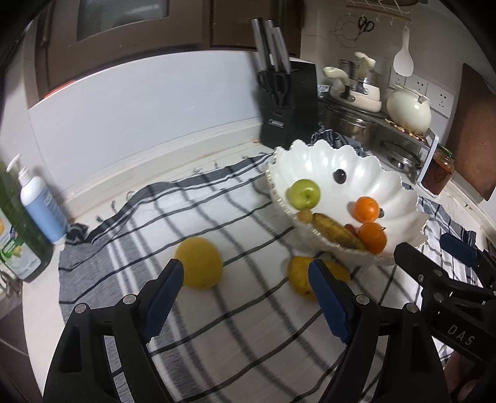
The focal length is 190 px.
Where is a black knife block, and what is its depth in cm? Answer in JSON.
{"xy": [291, 123], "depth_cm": 40.3}
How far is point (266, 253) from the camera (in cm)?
24.7
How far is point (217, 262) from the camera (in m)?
0.193
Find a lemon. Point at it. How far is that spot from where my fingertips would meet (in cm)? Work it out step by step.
Where the fingertips would meet: pixel (245, 260), depth ≈ 13.1 cm
Lemon: pixel (200, 258), depth ≈ 18.5 cm
Ahead = object depth - fingertip depth = 18.5 - 13.1 = 5.4 cm
Right of the fingertips ≈ -4.5 cm
Down from the fingertips ≈ 1.3 cm
Total distance = √(ahead² + right² + down²) = √(5.4² + (-4.5)² + 1.3²) = 7.1 cm
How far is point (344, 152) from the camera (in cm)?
35.5
